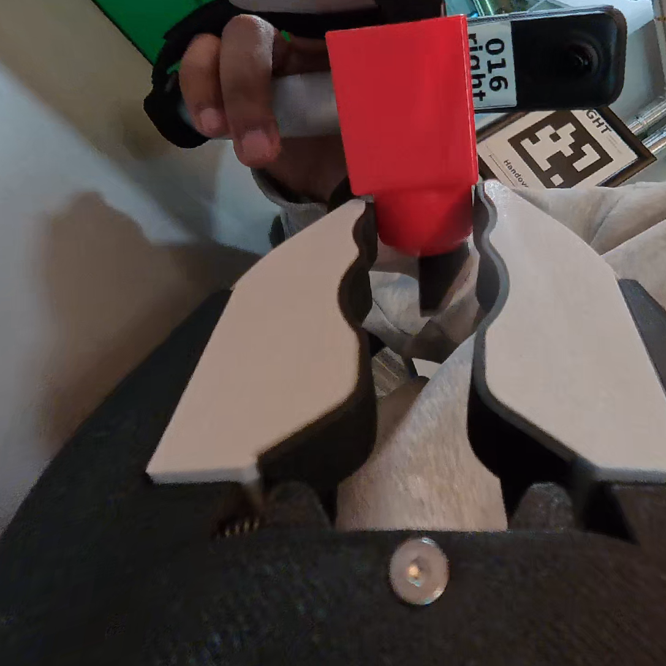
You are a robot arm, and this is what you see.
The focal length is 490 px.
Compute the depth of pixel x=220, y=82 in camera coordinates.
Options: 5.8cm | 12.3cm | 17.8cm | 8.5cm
17.8cm
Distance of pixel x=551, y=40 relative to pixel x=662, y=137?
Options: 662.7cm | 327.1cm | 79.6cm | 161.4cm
327.1cm
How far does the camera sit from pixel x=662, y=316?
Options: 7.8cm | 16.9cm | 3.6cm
7.8cm
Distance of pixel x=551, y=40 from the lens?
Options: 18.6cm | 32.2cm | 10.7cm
18.6cm
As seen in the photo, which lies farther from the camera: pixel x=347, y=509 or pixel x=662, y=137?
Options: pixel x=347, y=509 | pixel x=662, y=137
pixel x=662, y=137
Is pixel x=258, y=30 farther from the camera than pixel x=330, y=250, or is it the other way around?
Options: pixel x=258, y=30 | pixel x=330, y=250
pixel x=258, y=30
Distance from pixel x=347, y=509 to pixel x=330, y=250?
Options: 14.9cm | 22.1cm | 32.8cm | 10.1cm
22.1cm
